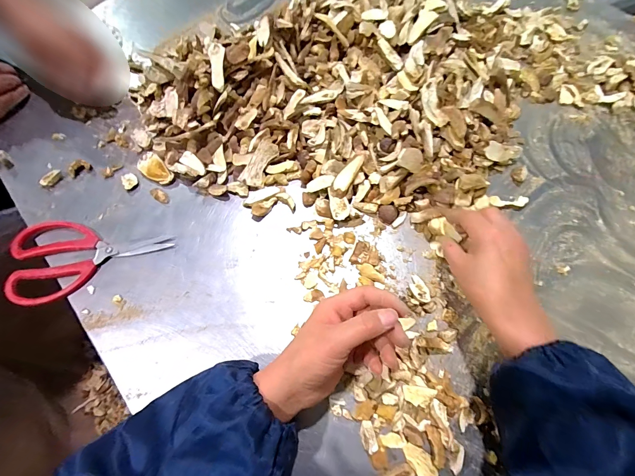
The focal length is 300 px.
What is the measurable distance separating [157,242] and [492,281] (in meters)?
0.382

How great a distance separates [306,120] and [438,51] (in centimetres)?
19.9

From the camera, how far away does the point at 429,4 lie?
438 millimetres

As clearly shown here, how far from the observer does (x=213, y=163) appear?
42.6 cm

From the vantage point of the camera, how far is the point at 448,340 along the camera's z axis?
0.333 m

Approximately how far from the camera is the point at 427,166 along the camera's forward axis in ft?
1.242

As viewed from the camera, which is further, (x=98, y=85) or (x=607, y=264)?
(x=98, y=85)

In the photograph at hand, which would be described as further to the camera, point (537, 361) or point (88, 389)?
point (88, 389)

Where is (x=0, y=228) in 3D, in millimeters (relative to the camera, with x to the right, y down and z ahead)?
(-548, -16, 524)

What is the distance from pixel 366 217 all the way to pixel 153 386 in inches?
12.31

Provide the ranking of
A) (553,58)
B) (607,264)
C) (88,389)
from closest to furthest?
(607,264), (553,58), (88,389)

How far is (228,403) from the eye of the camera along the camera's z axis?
24.1 cm

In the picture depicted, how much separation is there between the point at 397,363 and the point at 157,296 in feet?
0.930

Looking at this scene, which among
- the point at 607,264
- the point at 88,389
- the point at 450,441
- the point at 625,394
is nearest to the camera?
the point at 625,394

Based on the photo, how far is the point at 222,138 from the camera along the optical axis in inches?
17.01

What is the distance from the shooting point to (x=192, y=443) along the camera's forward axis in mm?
229

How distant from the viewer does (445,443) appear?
29.3cm

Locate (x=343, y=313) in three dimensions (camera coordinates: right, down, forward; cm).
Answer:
(2.4, 7.0, 28.0)

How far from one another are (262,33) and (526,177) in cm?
43.5

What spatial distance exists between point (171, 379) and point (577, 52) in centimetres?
80.9

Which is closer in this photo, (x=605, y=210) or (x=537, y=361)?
(x=537, y=361)

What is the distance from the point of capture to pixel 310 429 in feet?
0.992

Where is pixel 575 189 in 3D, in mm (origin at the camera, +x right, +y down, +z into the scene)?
(364, -68, 427)
